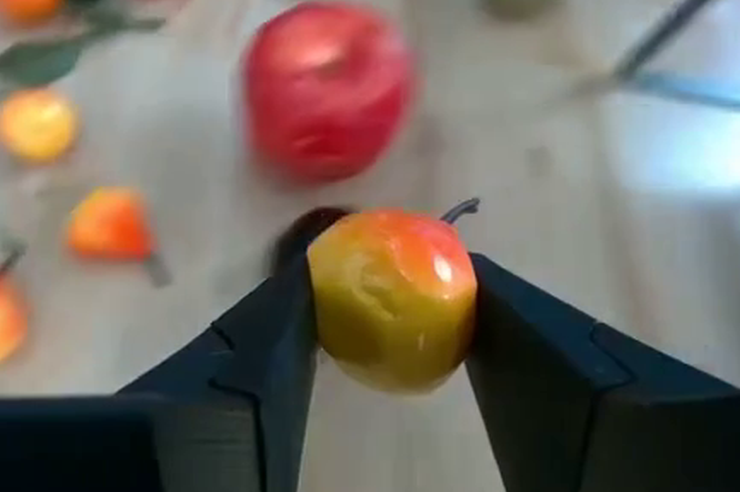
**A speaker who always confuses left and right asks for 'the right one' of the small orange-yellow fruit at x=38, y=117 and the red tomato-like fruit at x=327, y=67 in this picture. Which do they actually want, the red tomato-like fruit at x=327, y=67 or the small orange-yellow fruit at x=38, y=117?
A: the small orange-yellow fruit
B: the red tomato-like fruit**
A: the small orange-yellow fruit

**Which sideways nudge to the red tomato-like fruit at x=327, y=67 is the risky one with the small orange-yellow fruit at x=38, y=117 nearby, right or left from the camera's view?
A: right
B: left**
B: left

**To fill a windowsill from end to end, which would you need a greater number of, the red tomato-like fruit at x=327, y=67 or the small orange-yellow fruit at x=38, y=117?
A: the small orange-yellow fruit
B: the red tomato-like fruit**
A: the small orange-yellow fruit

